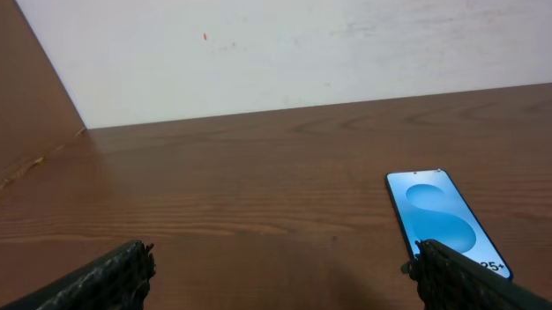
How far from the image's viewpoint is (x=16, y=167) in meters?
0.531

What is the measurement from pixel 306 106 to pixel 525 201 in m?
0.399

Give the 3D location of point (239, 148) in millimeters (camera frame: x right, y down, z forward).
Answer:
(-63, -11, 498)

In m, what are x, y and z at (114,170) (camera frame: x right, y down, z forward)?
(-0.281, 0.027, 0.498)

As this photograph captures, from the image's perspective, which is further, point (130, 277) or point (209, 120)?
point (209, 120)

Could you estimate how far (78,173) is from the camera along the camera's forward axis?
1.664 ft

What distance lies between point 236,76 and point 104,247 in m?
0.390

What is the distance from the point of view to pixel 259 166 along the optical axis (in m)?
0.443

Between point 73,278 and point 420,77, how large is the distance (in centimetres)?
62.2

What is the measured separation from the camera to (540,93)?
512 mm

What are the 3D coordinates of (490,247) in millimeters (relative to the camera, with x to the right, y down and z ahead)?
(196, 84, 256)

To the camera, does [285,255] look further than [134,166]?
No

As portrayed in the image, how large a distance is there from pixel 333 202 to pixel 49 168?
20.82 inches

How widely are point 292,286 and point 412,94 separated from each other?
0.478 metres

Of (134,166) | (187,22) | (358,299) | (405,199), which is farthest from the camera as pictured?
(187,22)

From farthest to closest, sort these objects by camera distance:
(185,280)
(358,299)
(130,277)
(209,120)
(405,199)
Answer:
1. (209,120)
2. (405,199)
3. (185,280)
4. (358,299)
5. (130,277)

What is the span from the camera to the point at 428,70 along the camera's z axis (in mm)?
552

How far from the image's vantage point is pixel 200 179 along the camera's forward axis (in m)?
0.435

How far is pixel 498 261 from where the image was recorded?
24.5 cm

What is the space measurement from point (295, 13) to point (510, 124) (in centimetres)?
40.2

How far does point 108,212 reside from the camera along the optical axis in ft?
1.305

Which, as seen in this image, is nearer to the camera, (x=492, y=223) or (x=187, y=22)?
(x=492, y=223)

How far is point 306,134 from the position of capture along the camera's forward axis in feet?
1.666
